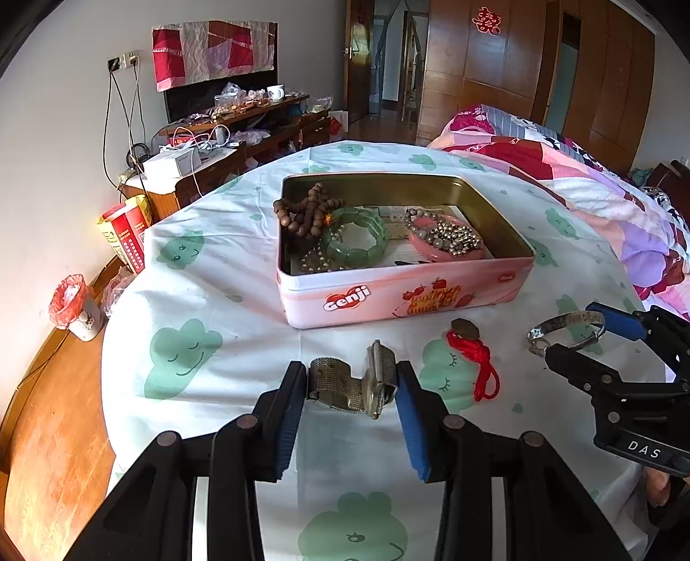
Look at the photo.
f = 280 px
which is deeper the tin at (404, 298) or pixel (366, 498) the tin at (404, 298)
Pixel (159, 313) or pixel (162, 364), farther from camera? pixel (159, 313)
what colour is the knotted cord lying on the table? The knotted cord is red.
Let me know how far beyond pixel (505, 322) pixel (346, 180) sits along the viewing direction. about 8.1 centimeters
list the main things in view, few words tin of bracelets, grippers, table with cloth, bed, wardrobe, bin
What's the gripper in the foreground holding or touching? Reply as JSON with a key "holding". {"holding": "metal mesh band"}
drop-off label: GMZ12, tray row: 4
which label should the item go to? GMZ12
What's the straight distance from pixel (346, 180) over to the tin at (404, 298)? about 15.2 centimeters
